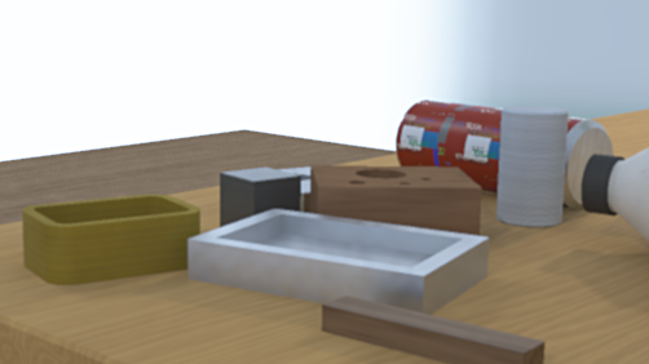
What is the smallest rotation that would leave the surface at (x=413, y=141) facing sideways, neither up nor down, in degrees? 6 degrees
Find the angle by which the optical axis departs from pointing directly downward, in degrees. 79 degrees
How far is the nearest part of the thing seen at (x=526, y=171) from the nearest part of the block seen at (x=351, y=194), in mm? 24 mm
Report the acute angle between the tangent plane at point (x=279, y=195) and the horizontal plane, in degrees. 90 degrees
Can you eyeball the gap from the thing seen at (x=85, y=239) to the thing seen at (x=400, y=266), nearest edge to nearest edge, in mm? 8 mm
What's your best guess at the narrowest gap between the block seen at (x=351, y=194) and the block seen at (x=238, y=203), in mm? 6 mm
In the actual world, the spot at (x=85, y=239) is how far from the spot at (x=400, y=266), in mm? 136 mm
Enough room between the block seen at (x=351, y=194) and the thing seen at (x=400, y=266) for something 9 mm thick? No
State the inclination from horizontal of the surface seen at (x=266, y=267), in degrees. 90 degrees
